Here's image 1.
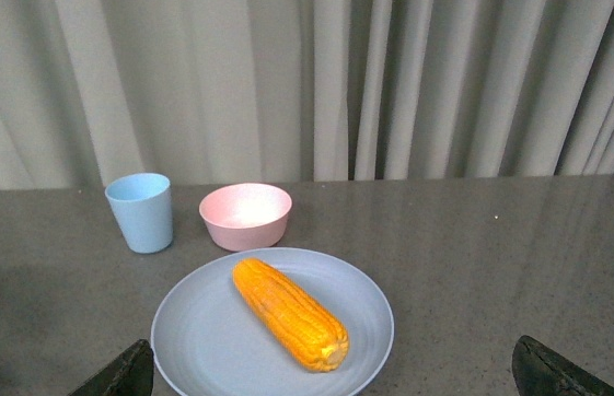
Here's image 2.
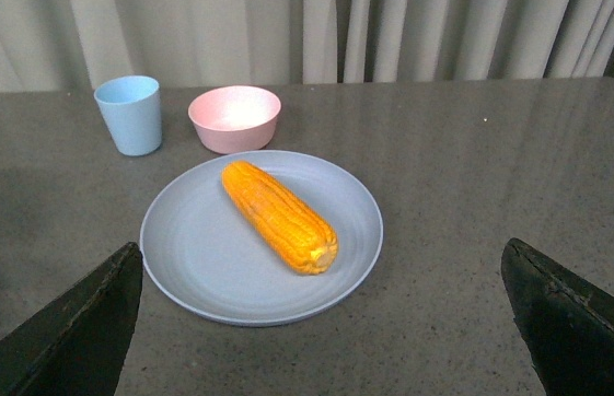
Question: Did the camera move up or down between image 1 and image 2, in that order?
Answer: Down

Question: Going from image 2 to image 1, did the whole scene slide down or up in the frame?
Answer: Down

